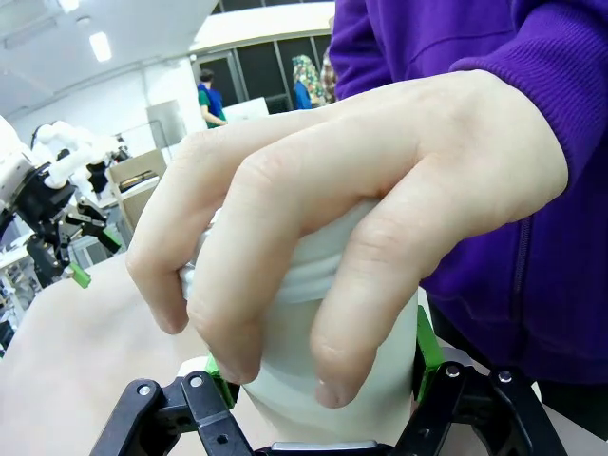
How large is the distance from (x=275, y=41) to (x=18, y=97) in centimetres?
472.7

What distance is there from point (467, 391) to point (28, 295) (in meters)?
2.57

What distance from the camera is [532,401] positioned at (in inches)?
2.93

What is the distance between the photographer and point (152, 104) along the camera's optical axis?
5.42 metres

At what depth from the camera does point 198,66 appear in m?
5.58

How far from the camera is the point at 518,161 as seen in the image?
0.275 ft

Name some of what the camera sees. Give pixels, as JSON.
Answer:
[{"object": "cup", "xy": [328, 425]}]

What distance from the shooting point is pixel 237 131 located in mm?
98

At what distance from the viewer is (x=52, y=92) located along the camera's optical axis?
14.293 feet

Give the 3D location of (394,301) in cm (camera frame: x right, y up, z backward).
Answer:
(2.1, -1.5, -7.8)

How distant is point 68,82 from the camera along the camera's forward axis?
4.30 metres

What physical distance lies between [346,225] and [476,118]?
0.05 metres

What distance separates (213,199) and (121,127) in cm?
635.4

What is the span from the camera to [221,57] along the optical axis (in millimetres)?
5701

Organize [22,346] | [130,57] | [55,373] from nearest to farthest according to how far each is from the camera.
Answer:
[55,373] < [22,346] < [130,57]

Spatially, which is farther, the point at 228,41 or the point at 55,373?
the point at 228,41

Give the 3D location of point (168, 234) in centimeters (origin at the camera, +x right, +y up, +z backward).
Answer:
(-4.0, 0.0, -9.7)

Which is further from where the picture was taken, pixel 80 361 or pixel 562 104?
pixel 80 361
